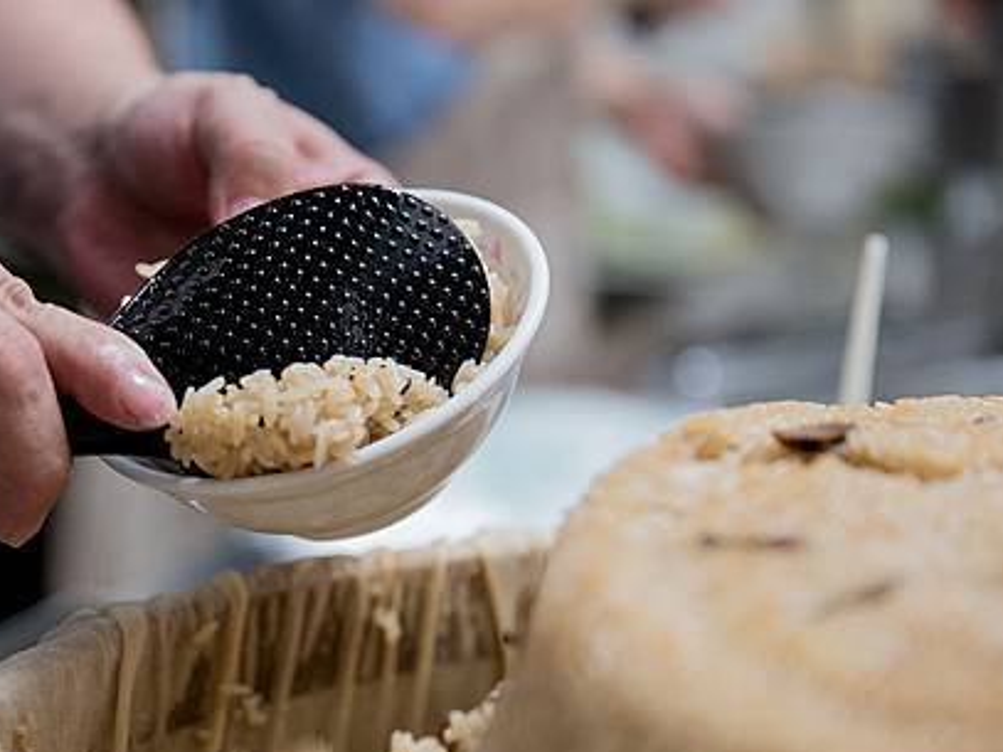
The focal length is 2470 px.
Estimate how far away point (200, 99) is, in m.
0.674
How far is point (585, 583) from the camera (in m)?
0.466
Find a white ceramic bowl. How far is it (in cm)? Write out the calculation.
Position in the image: (402, 452)
Endpoints: (259, 531), (545, 284)
Span in the image = √((545 - 259)² + (531 - 284)²) = 378 px
Real span ≈ 8.6 cm
Depth = focal length × real span / span in the image = 2470 × 8.6 / 378 = 56.2 cm
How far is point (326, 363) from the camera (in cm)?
55.8
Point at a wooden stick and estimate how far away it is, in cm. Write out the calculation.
Position in the image: (866, 324)
Endpoints: (853, 403), (878, 235)
Span in the image = √((878 - 853)² + (403 - 235)²) = 170 px
Real span ≈ 4.2 cm
Depth = focal length × real span / span in the image = 2470 × 4.2 / 170 = 61.0 cm
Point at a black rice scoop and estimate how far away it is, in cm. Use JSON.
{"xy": [198, 341], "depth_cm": 56.4}
